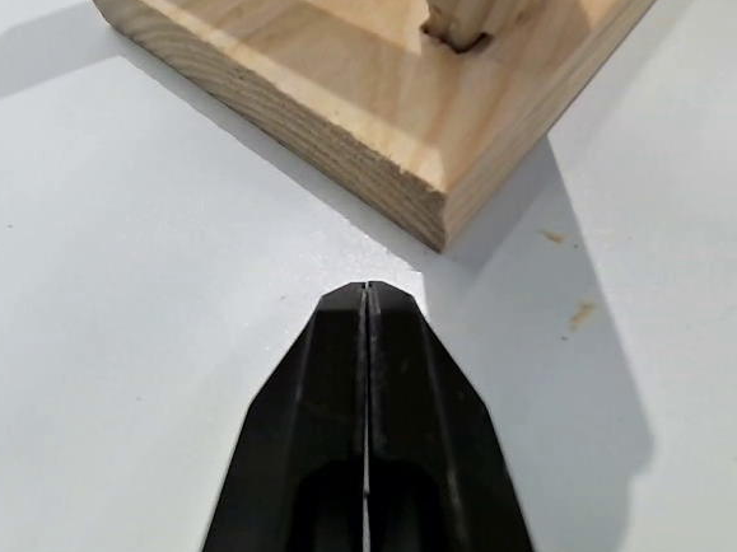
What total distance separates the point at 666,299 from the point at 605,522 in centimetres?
5.7

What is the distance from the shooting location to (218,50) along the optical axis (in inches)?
4.54

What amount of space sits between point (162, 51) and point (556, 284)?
156 mm

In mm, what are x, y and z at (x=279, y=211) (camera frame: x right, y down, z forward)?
(-27, -20, 119)

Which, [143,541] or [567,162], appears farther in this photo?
[567,162]

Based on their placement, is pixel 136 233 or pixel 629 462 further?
pixel 136 233

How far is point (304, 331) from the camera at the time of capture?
0.072m

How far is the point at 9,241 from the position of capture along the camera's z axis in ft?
0.389

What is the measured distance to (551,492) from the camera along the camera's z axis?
0.083 metres

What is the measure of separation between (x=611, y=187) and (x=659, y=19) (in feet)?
0.263

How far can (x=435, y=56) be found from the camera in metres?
0.107

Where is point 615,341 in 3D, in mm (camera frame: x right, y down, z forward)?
(62, 16, 96)

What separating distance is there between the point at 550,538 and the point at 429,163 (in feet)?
0.282

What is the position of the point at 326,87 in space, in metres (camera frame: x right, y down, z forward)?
(-0.011, -0.051, 0.106)

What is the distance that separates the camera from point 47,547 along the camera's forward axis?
84 mm

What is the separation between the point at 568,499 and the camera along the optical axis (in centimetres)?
8.2

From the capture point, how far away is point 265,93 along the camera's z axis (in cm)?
11.4

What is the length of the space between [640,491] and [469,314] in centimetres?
5.2

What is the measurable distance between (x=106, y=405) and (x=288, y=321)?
4.9 cm

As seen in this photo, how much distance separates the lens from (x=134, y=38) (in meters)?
0.151

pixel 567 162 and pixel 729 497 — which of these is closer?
pixel 729 497
